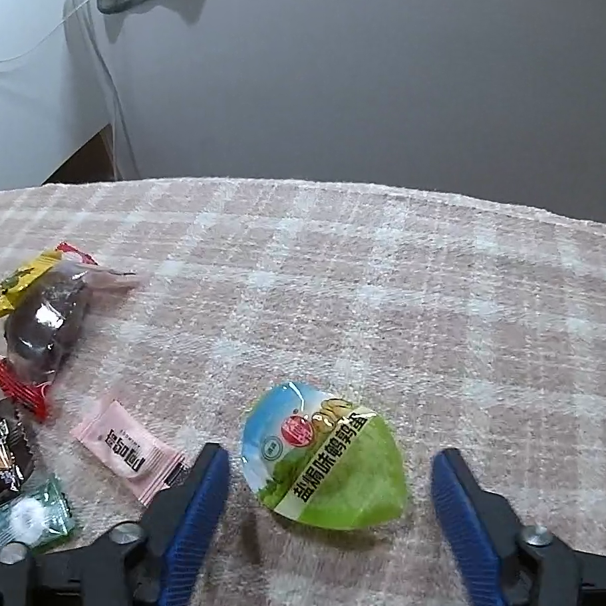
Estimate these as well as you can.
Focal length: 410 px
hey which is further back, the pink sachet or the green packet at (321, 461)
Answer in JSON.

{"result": "pink sachet"}

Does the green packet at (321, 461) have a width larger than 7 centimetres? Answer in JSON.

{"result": false}

